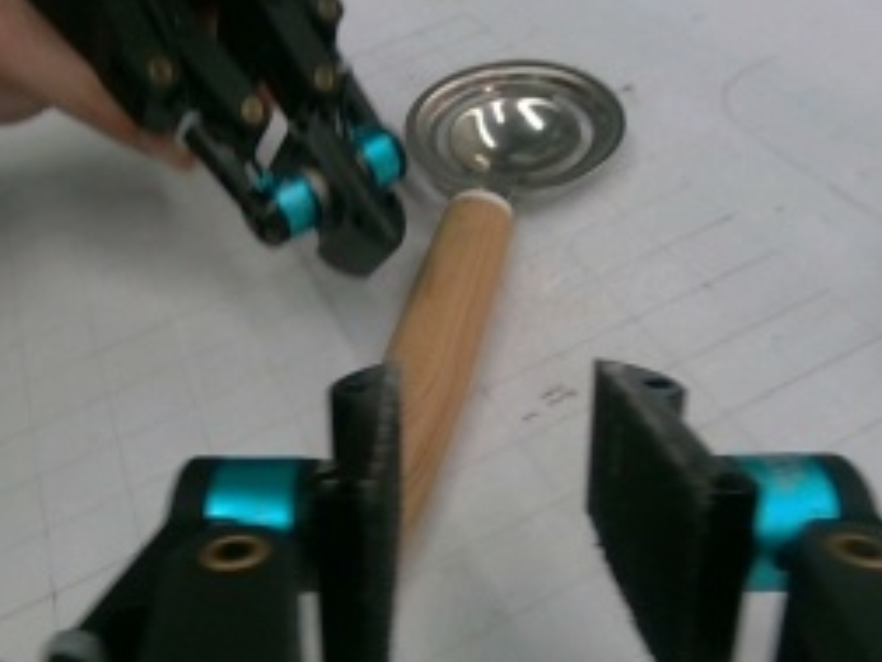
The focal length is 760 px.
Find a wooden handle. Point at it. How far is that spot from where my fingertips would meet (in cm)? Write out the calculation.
Where the fingertips would meet: pixel (481, 441), depth: about 11.2 cm
Wooden handle: pixel (442, 320), depth: about 19.8 cm
Forward = object depth - fingertip depth = 19.8 - 11.2 = 8.6 cm
Right of the fingertips: about -0.3 cm
Down from the fingertips: about -2.6 cm
Distance = sqrt(forward^2 + right^2 + down^2) = sqrt(8.6^2 + (-0.3)^2 + (-2.6)^2) = 9.0 cm
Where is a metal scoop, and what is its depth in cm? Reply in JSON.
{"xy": [516, 127], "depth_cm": 25.8}
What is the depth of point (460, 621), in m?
0.164
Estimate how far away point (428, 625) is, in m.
0.165
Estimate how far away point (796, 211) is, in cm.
22.5
